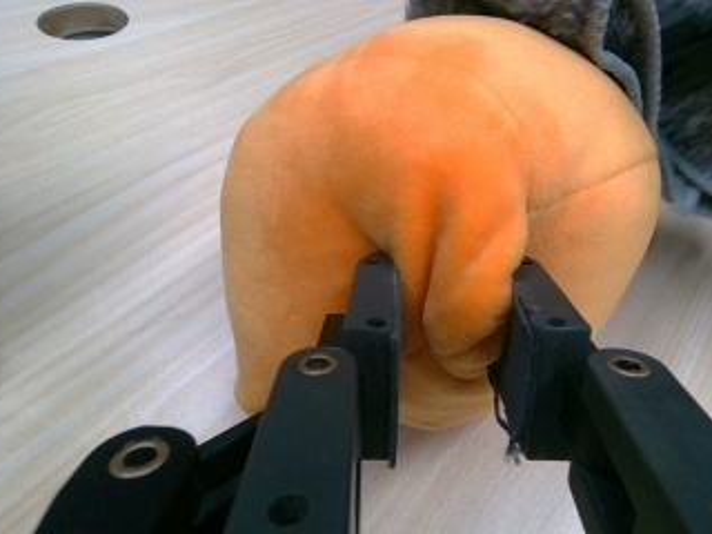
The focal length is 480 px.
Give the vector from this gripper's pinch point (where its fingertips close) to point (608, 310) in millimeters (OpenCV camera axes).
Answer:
(45, 4, 8)

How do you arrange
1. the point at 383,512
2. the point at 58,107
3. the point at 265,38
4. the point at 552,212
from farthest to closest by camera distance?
the point at 265,38 → the point at 58,107 → the point at 383,512 → the point at 552,212

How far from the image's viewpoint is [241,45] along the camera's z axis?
1.017 feet

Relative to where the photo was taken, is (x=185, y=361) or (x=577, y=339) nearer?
(x=577, y=339)

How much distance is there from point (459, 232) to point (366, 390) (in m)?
0.032

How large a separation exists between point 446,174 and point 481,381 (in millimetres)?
47

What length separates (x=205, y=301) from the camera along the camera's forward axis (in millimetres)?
187

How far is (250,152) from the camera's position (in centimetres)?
10.8

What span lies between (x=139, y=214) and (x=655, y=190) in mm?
193

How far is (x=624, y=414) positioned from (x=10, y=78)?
1.058 ft

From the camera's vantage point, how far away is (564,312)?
78mm

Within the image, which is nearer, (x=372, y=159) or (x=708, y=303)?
(x=372, y=159)

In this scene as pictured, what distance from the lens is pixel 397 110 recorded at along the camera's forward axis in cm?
8.9

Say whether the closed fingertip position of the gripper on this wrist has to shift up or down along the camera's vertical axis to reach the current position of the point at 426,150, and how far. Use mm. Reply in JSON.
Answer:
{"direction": "up", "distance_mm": 29}

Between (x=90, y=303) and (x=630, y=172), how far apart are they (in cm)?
18.0

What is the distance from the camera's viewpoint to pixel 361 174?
3.63 inches

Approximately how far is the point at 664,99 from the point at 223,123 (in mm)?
202

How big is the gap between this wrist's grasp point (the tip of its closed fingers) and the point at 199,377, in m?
0.097

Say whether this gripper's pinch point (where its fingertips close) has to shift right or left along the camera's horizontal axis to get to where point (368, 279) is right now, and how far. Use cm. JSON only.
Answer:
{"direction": "left", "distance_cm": 1.8}

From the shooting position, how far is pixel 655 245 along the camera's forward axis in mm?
222

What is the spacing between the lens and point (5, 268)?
192 mm

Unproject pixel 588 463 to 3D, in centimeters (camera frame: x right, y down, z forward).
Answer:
(3.5, 3.0, 6.9)

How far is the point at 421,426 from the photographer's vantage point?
12.9cm

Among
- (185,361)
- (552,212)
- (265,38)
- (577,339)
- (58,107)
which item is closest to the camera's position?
(577,339)

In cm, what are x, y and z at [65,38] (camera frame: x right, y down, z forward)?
(-17.6, -13.9, 31.1)

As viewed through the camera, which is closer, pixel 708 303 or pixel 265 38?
pixel 708 303

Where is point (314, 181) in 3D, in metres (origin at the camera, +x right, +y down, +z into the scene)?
(-0.008, -0.017, 0.099)
